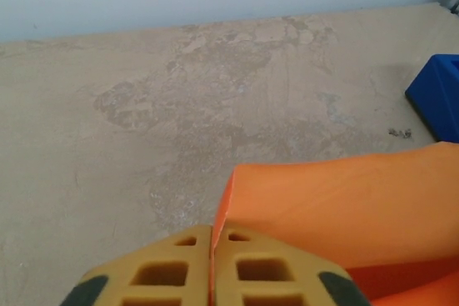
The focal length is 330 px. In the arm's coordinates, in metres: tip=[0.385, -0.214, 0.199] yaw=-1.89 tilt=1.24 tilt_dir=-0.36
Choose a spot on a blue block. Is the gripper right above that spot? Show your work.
Blue block: pixel (440, 94)
Where the gripper would land: below the image
Gap right in the image ~ 0.283 m
Gap up in the image ~ 0.244 m
Image right, in the arm's axes = (cos(yaw), sin(yaw)) = (cos(-1.89), sin(-1.89)) = (-0.314, -0.949)
Image up, in the arm's axes = (-sin(yaw), cos(yaw)) = (0.949, -0.314)
Move = gap right * image right + gap up * image up = 0.283 * (-0.314, -0.949) + 0.244 * (0.949, -0.314) = (0.143, -0.345) m
Goal = tip + move = (0.385, -0.214) + (0.143, -0.345) = (0.528, -0.559) m
Length of the move = sqrt(0.143**2 + (-0.345)**2) = 0.373 m
Lined up (within 0.02 m)? 0.373 >= 0.02, so no
